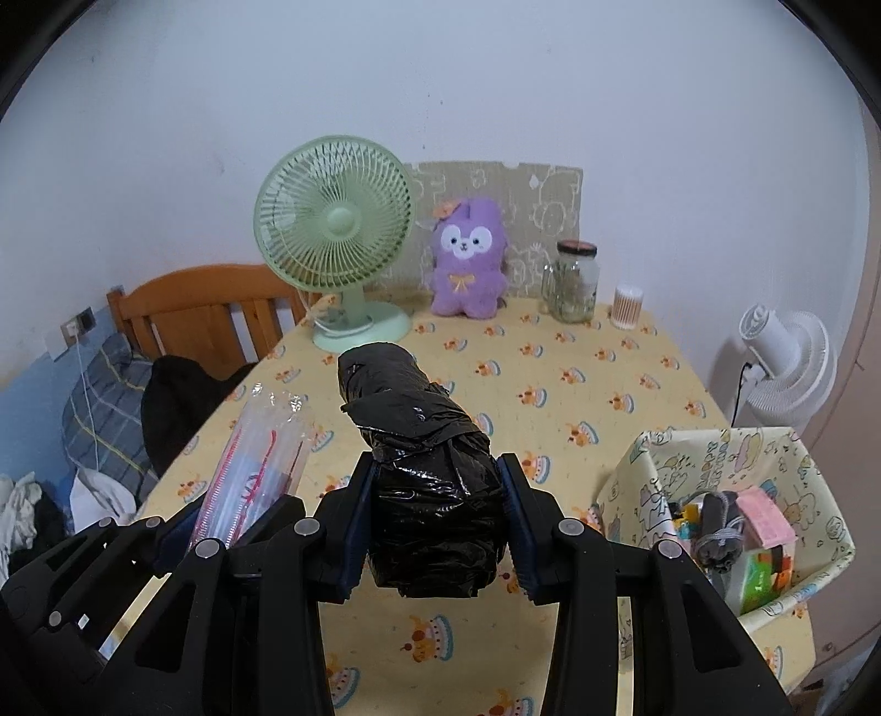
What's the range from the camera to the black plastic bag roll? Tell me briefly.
Around 0.089 meters.
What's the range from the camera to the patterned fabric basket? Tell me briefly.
Around 0.210 meters.
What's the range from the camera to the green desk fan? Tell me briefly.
Around 0.360 meters.
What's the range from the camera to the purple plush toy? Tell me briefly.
Around 0.553 meters.
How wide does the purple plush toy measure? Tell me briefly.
That'd be about 0.118 meters.
